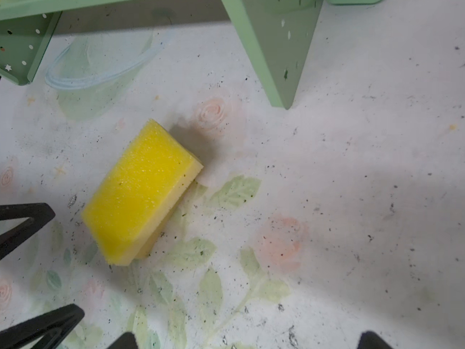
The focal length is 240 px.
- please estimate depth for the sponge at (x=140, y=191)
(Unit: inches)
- 8.5 inches
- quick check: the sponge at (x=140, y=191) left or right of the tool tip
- Left
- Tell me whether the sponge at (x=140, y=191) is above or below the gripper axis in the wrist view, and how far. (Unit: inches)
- Up: 0.1 inches
